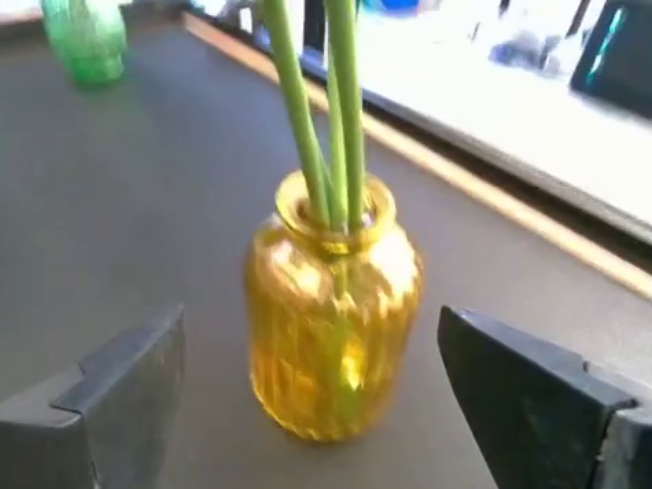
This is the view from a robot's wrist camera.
From the camera's view, does putting your hand on the right side of the yellow vase at pixel (334, 283) and pushing move the yellow vase at pixel (334, 283) toward the green vase at pixel (84, 22)? yes
Listing them left to right as the camera sees them, which should I name first, the green vase at pixel (84, 22) or the stem at pixel (291, 67)? the green vase
A horizontal line sweeps down the photo from the top edge. Which of the yellow vase at pixel (334, 283) or the stem at pixel (291, 67) does it touch first? the stem
Would the green vase at pixel (84, 22) need a longer hook than the yellow vase at pixel (334, 283) to pull it in to the camera? yes
With view-space z negative in front of the camera, would the yellow vase at pixel (334, 283) or the green vase at pixel (84, 22) have a z of smaller magnitude? Answer the green vase at pixel (84, 22) or the yellow vase at pixel (334, 283). the yellow vase
